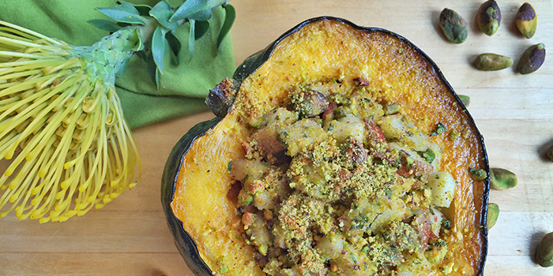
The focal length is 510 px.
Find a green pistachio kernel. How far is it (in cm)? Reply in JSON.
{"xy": [492, 61], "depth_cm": 21.5}
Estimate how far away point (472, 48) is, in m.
0.220
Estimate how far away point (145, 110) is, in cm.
21.0
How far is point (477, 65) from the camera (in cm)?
21.7
